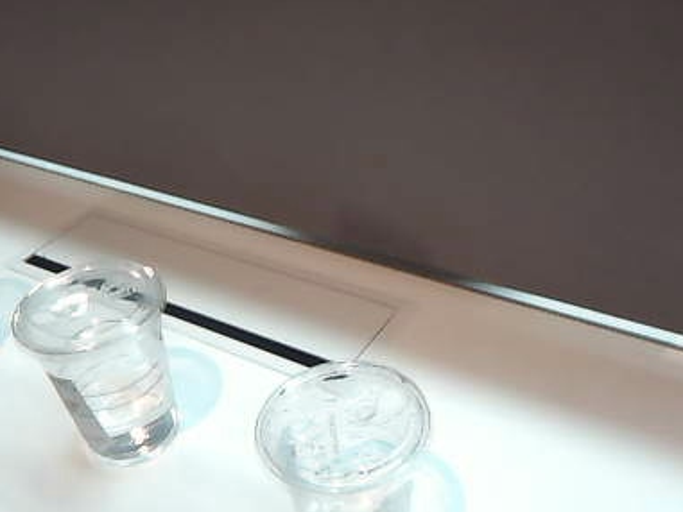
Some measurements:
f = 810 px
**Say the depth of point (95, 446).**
The depth at point (95, 446) is 56.9 cm.

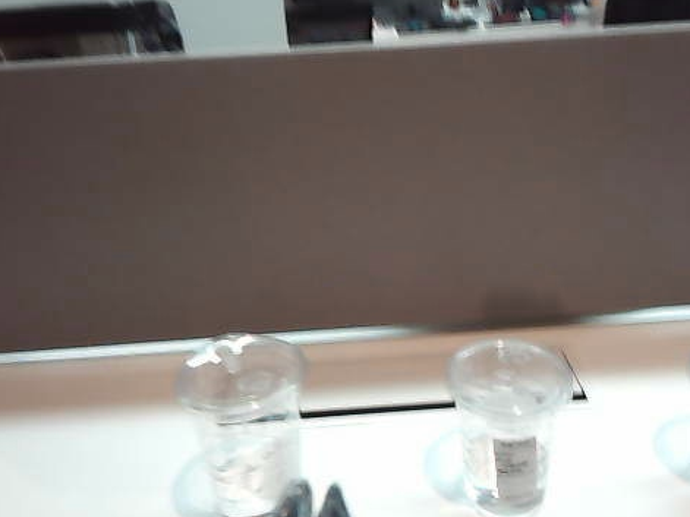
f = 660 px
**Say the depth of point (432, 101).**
The depth at point (432, 101) is 64.9 cm.

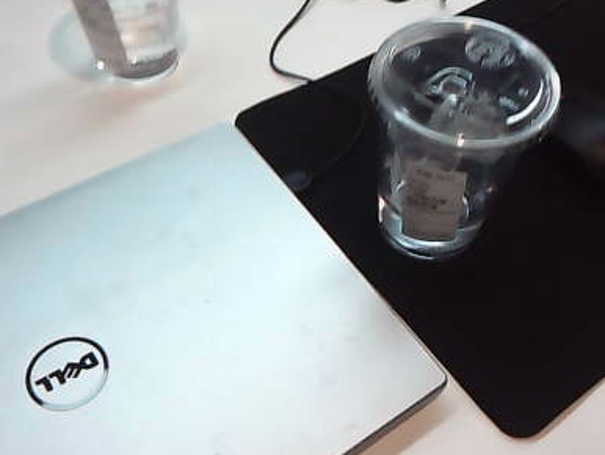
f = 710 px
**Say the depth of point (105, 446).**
The depth at point (105, 446) is 34.9 cm.

